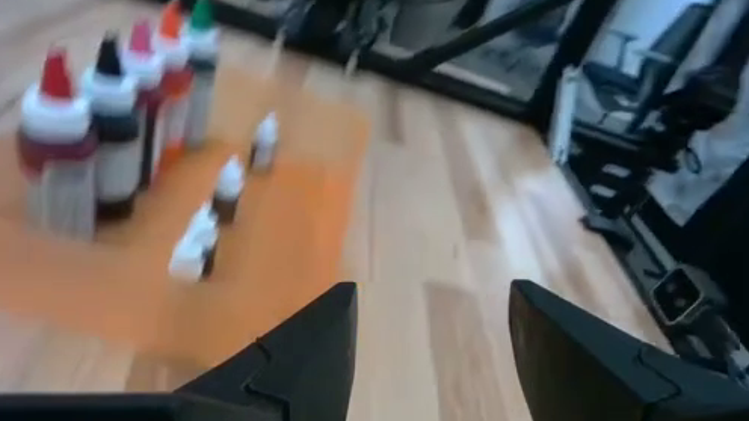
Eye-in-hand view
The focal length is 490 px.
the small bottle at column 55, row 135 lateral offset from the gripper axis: Left: 18 cm
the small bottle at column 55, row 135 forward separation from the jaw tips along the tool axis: 14 cm
